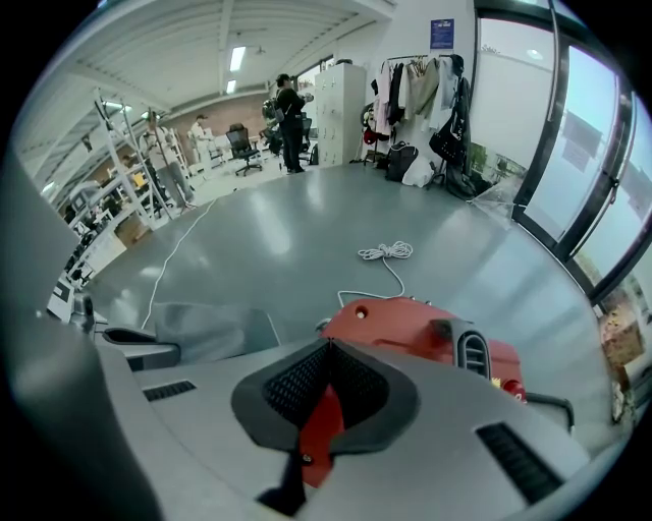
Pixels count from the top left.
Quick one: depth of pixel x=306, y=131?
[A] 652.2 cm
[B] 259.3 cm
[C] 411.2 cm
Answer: [B]
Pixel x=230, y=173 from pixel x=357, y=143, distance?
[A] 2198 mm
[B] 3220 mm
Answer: [B]
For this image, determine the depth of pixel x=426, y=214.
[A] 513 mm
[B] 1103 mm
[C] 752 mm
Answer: [B]
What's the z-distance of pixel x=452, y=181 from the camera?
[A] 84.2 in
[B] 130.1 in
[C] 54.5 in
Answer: [C]
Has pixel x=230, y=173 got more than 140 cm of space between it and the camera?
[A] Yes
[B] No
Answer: [A]
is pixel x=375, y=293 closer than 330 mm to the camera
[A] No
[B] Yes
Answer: [A]
